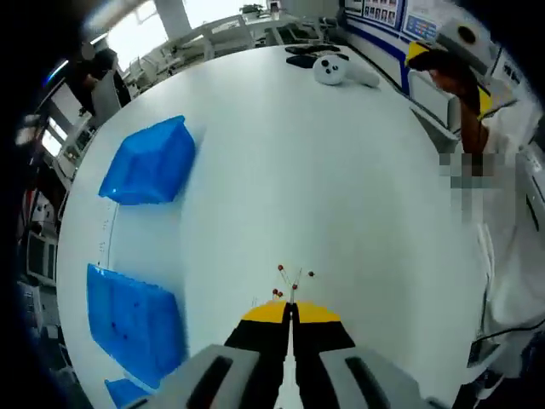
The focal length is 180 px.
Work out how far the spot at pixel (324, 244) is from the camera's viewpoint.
6.9 inches
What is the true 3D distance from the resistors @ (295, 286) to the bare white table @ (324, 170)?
5.2 inches
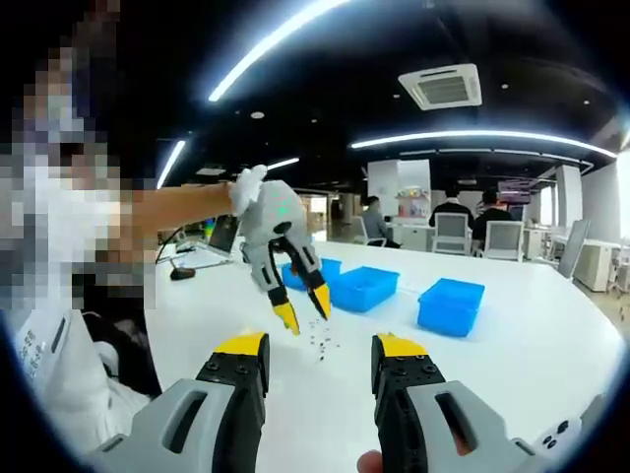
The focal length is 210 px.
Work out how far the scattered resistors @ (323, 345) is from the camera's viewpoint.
12.4 inches
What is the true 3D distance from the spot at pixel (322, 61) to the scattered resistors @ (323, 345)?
100.9 inches
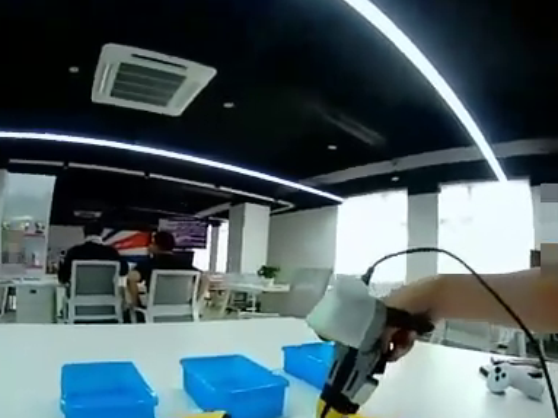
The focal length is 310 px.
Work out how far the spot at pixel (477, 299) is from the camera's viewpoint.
11.4 inches
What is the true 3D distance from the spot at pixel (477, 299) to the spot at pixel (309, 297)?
59.5 inches
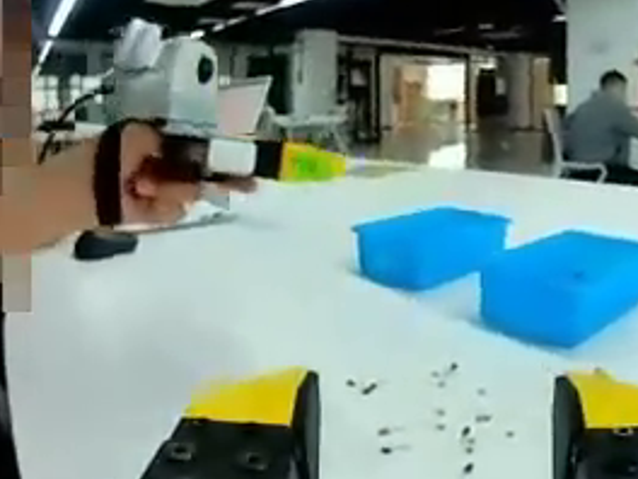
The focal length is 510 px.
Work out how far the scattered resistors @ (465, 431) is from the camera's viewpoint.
11.8 inches
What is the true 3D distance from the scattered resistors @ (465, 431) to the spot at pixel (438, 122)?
178.1 inches
